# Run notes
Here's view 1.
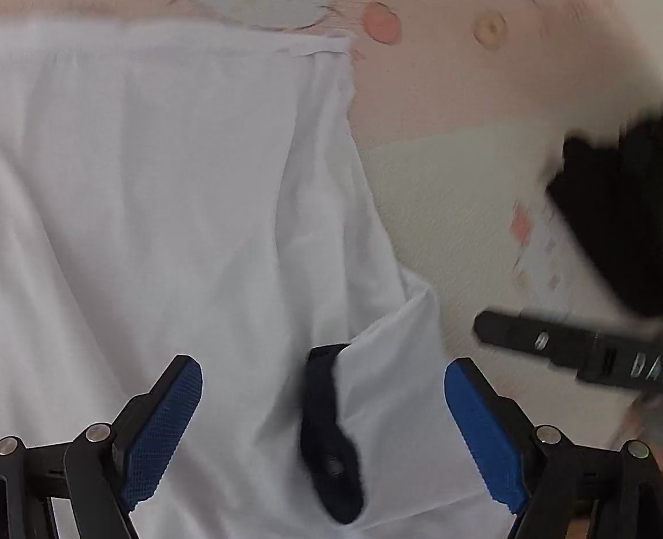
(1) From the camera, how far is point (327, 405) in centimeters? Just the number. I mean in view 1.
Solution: 15.9
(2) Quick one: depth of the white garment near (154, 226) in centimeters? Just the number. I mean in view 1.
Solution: 18.5
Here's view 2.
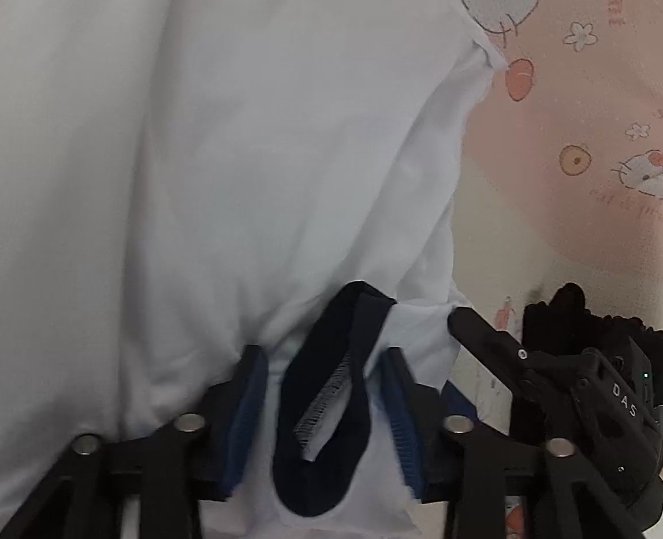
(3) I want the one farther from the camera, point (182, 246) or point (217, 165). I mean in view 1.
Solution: point (217, 165)
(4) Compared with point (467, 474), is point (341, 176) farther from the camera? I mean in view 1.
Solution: Yes
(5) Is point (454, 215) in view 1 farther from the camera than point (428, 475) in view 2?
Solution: Yes
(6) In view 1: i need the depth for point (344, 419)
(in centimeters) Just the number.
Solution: 15.5
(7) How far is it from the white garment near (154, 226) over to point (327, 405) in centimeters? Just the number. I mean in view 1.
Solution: 13.6
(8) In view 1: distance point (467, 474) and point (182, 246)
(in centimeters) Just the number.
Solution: 22.1
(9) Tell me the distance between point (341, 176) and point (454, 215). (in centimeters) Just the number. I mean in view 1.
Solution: 11.8
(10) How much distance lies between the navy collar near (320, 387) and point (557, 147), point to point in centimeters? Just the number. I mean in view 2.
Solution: 57.9
